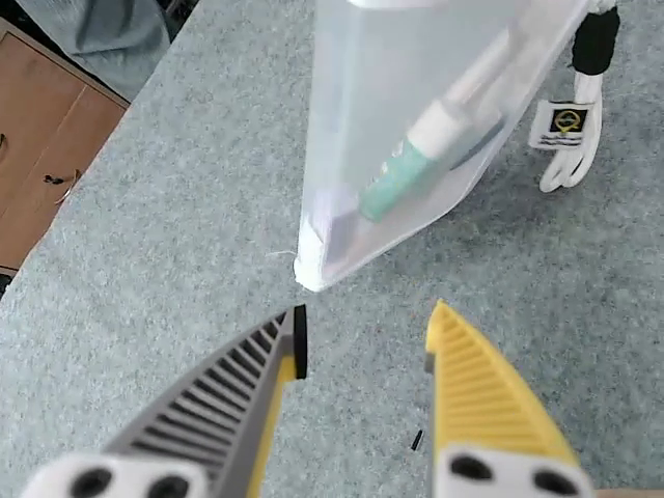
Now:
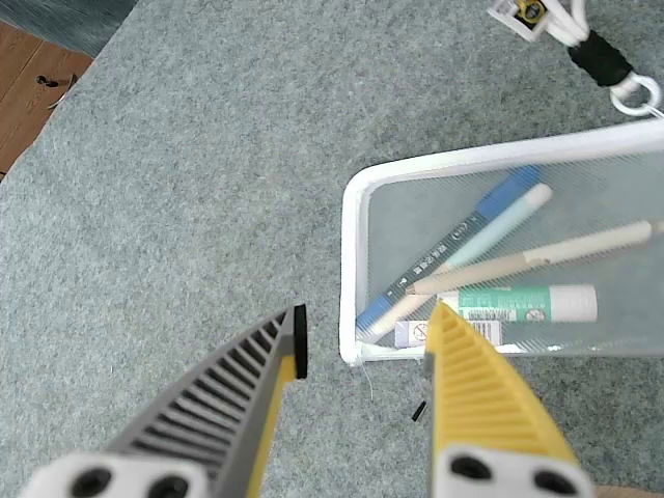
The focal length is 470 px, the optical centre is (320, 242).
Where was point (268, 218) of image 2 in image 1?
[261, 277]
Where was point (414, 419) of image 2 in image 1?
[413, 449]
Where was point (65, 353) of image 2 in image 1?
[83, 429]
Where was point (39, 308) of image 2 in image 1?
[56, 388]
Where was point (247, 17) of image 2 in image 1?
[227, 104]
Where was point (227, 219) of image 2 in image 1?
[224, 282]
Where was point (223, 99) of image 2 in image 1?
[212, 176]
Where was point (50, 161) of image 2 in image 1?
[60, 250]
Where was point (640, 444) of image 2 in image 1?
[624, 446]
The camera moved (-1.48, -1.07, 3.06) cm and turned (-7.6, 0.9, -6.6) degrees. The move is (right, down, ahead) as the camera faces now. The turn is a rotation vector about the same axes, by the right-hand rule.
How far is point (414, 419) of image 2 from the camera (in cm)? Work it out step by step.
Same point in image 1: (413, 449)
Lens distortion: small
With the camera's turn undone = (413, 449) rotated by (7.6, -0.9, 6.6) degrees = (381, 386)
Parallax in x = 381 - 414 = -33 px
Pixels from centre = 381 - 320 = 61 px
Depth = (focal length * move right - pixels from centre * move ahead) / parallax = (470 * (-1.48) - 61 * 3.06) / (-33) = (-695.6 - 186.66) / (-33) = -882.26 / (-33) = 26.7 cm
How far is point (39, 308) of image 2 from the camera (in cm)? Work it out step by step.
Same point in image 1: (56, 388)
Lens distortion: small
With the camera's turn undone = (56, 388) rotated by (7.6, -0.9, 6.6) degrees = (42, 292)
Parallax in y = 292 - 308 = -16 px
Pixels from centre = 292 - 242 = 50 px
Depth = (focal length * move down - pixels from centre * move ahead) / parallax = (470 * (-1.07) - 50 * 3.06) / (-16) = (-502.9 - 153) / (-16) = -655.9 / (-16) = 41.0 cm
